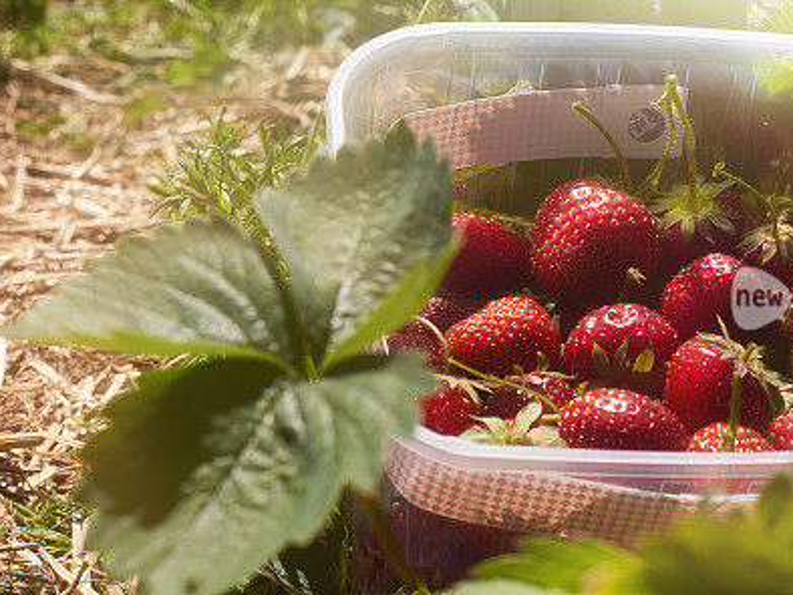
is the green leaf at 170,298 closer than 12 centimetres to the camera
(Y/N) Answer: N
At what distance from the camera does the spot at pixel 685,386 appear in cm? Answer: 38.6
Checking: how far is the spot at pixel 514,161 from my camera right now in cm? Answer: 47.3
